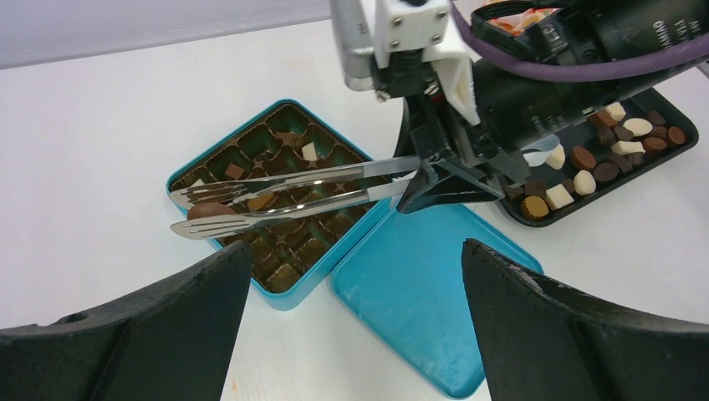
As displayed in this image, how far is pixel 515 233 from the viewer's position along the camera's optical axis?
17.26 inches

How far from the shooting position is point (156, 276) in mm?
386

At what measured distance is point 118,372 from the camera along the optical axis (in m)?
0.066

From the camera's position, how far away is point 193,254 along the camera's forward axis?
0.400 metres

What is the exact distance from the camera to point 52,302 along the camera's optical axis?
1.203ft

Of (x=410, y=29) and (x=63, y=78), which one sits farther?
(x=63, y=78)

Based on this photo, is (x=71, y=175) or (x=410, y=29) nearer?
(x=410, y=29)

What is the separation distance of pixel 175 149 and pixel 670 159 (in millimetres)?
682

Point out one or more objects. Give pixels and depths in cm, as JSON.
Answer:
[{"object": "brown chocolate", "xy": [209, 210], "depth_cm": 25.2}, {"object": "black tray", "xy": [669, 154], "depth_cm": 48.3}, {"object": "teal box", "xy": [226, 142], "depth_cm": 40.6}]

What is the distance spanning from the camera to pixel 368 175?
27.4 cm

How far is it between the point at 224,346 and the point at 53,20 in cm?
61.6

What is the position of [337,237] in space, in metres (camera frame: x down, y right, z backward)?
(0.040, -0.025, -0.402)

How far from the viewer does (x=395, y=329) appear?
374 millimetres

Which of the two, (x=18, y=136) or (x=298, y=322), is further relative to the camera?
(x=18, y=136)

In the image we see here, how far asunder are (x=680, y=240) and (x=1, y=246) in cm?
79.7

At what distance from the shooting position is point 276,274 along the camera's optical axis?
0.389 meters

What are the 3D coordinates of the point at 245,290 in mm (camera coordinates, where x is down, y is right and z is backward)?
(34, -45, -140)

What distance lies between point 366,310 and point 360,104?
28.8cm
